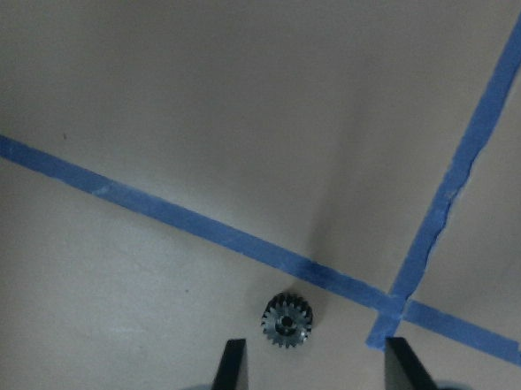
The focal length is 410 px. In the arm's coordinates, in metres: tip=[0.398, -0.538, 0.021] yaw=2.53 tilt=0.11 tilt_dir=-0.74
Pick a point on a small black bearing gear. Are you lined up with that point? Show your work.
Small black bearing gear: pixel (285, 321)
Where the gripper would land: (317, 334)
Gap right in the picture: about -0.014 m
Gap up in the picture: about 0.007 m
Picture right, in the arm's axes = (cos(yaw), sin(yaw)) = (cos(2.53), sin(2.53)) = (-0.819, 0.574)
Picture up, in the arm's axes = (-sin(yaw), cos(yaw)) = (-0.574, -0.819)
Move = gap right * picture right + gap up * picture up = -0.014 * (-0.819, 0.574) + 0.007 * (-0.574, -0.819) = (0.007, -0.014) m
New position = tip + move = (0.398, -0.538) + (0.007, -0.014) = (0.405, -0.552) m
Length of the move = sqrt(0.007^2 + (-0.014)^2) = 0.016 m
Lined up (within 0.02 m)? 0.016 < 0.02, so yes
